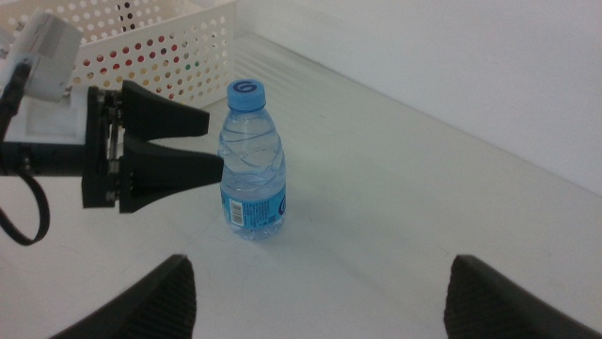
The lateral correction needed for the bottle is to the left.
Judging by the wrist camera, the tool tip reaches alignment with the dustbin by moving up.
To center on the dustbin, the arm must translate left.
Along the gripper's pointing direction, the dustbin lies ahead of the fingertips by 0.404 m.
